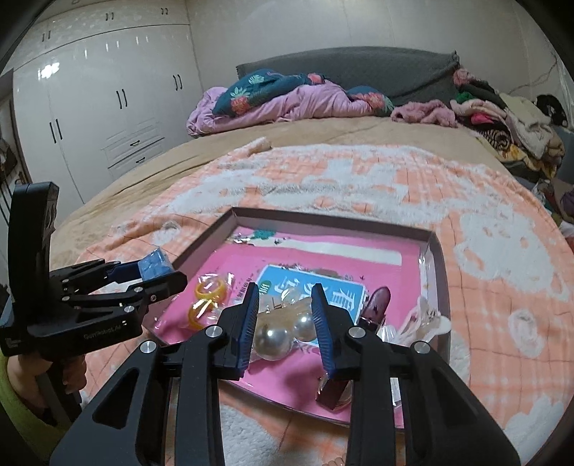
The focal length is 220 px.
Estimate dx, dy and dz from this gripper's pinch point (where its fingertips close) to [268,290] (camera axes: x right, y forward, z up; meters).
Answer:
(-0.020, 0.116, -0.026)

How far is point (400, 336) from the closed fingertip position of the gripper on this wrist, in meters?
0.104

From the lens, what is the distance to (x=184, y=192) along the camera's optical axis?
0.554 metres

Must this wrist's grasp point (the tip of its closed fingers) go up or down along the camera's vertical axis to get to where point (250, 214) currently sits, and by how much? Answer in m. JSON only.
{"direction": "up", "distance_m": 0.070}

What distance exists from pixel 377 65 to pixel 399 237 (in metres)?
1.882

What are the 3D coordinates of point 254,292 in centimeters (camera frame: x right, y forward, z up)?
(-1.6, 11.4, -3.0)

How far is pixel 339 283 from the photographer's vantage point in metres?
0.238

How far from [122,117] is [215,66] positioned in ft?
4.297

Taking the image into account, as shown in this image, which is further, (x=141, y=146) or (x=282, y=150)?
(x=141, y=146)

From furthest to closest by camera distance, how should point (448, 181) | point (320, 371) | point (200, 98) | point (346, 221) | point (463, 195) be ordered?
point (200, 98) > point (448, 181) > point (463, 195) > point (346, 221) > point (320, 371)

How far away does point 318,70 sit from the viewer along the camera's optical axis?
5.059ft

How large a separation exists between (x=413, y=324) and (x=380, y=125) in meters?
1.094

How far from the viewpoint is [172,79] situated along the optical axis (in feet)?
6.231

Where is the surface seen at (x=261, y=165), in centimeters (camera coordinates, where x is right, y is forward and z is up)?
(-6.7, 60.8, 20.2)

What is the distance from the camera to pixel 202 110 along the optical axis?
1.425m

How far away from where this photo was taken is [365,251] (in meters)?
0.273

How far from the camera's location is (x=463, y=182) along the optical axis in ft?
1.292

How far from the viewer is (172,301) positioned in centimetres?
24.9

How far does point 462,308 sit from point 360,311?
0.398ft

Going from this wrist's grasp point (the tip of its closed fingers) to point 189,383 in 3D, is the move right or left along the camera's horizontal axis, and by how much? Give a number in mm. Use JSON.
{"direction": "left", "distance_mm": 31}

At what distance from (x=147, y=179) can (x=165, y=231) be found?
0.602m

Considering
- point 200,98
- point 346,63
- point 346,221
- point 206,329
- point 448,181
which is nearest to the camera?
point 206,329

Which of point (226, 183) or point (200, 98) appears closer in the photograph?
point (226, 183)

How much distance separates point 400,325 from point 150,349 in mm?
210

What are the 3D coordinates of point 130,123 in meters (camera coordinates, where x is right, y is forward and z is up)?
(-1.614, 1.647, 1.168)

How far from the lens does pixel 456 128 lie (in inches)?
34.74
